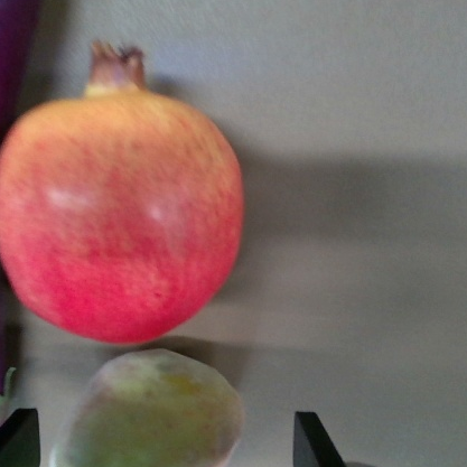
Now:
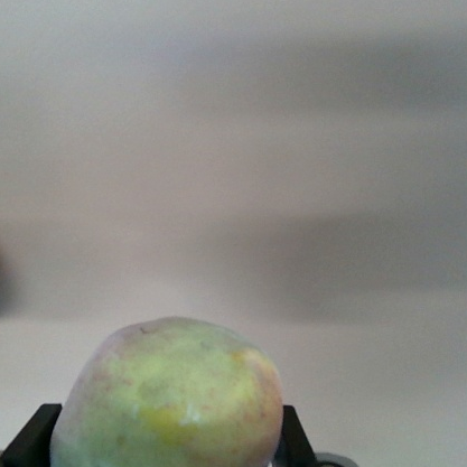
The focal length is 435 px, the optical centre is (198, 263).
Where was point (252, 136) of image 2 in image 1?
out of view
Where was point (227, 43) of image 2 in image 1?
out of view
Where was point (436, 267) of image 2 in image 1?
out of view
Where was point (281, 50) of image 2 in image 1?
out of view
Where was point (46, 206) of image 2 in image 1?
[386, 75]
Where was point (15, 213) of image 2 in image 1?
[317, 86]
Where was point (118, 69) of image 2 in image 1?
out of view
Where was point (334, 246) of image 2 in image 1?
out of view
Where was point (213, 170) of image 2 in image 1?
out of view
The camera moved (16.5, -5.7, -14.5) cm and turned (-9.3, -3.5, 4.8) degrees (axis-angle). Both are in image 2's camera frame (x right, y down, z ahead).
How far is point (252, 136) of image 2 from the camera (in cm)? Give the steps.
Match in image 1: out of view, so can't triangulate
Depth by eye ≈ 24.1 cm
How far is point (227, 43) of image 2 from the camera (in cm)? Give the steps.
Match in image 1: out of view, so can't triangulate
Depth by eye ≈ 21.7 cm
